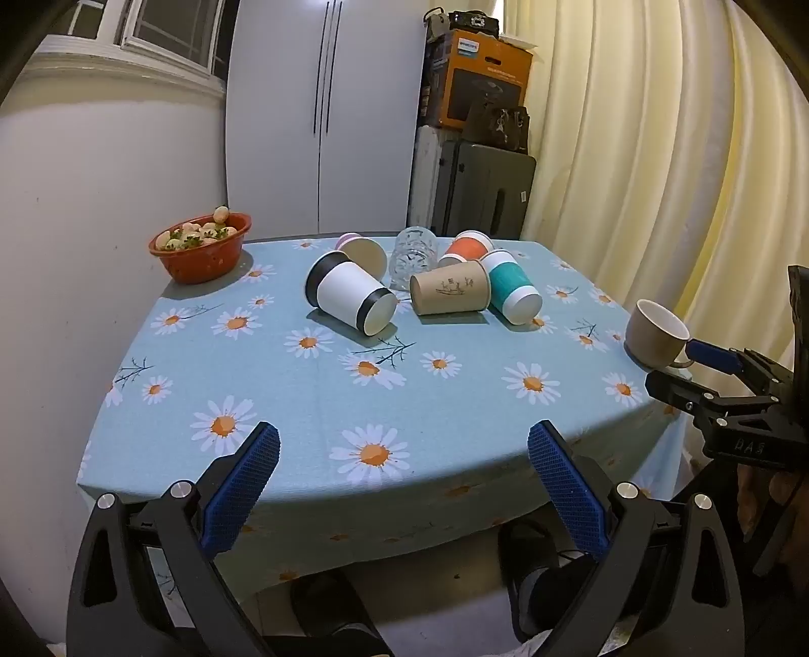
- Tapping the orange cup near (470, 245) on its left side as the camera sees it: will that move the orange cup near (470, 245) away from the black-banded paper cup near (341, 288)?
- Yes.
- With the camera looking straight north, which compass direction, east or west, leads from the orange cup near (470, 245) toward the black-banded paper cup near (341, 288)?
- West.
